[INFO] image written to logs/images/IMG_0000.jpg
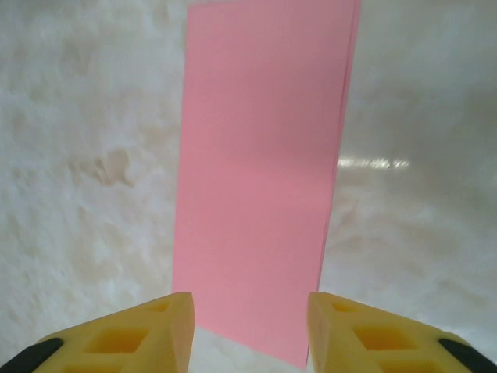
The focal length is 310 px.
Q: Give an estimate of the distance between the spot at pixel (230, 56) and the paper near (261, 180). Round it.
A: about 7 cm
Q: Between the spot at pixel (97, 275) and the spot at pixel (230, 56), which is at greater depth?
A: the spot at pixel (97, 275)
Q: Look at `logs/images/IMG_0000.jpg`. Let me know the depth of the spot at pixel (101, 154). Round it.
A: about 23 cm
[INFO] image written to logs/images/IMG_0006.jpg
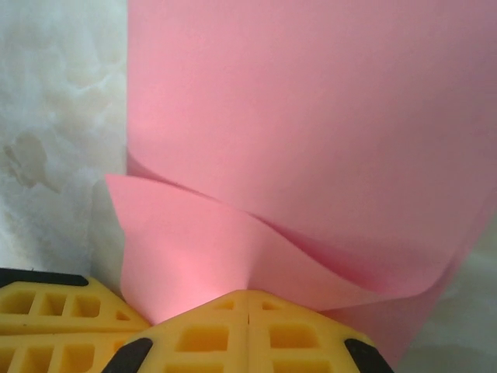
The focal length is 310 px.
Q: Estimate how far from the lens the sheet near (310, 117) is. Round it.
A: about 7 cm
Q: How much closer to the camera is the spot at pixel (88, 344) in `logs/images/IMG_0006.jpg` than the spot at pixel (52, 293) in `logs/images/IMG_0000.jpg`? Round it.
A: 18 cm
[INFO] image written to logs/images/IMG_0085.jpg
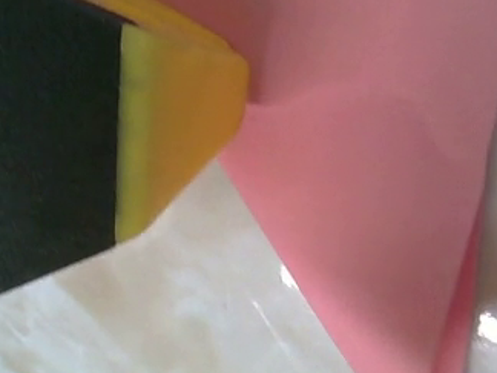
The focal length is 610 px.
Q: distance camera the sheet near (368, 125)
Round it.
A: about 11 cm
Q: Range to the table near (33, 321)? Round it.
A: about 20 cm
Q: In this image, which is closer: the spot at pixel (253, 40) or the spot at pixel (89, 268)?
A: the spot at pixel (253, 40)
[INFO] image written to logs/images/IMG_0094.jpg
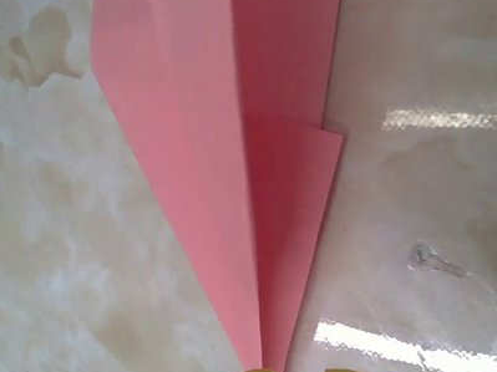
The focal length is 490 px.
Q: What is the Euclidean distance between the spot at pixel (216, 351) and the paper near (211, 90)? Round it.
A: about 9 cm
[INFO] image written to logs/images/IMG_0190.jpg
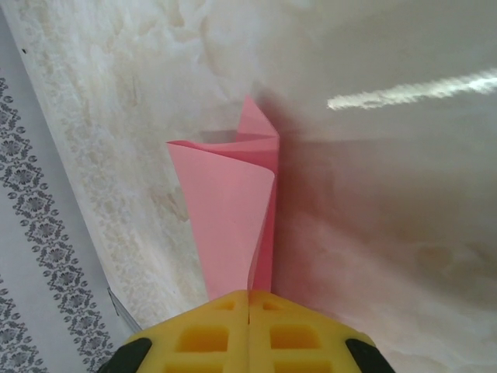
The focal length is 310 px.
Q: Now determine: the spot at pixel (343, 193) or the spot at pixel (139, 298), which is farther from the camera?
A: the spot at pixel (139, 298)
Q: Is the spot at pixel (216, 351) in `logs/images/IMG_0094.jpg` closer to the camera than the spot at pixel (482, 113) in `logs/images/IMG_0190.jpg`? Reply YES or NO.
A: NO
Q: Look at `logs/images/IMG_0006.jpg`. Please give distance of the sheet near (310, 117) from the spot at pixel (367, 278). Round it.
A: about 4 cm
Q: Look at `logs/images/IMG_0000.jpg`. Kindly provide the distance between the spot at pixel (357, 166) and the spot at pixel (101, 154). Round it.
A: about 18 cm
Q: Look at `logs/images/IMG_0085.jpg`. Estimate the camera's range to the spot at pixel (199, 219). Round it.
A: about 14 cm
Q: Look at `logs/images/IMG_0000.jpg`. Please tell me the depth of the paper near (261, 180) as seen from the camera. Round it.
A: about 16 cm
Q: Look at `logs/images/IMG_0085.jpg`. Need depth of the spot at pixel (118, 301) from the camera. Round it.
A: about 17 cm
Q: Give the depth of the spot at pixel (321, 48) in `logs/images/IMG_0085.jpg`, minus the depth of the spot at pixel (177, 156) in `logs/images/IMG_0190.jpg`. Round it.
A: -5 cm
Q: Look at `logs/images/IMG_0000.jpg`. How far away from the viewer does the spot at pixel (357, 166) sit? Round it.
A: about 14 cm
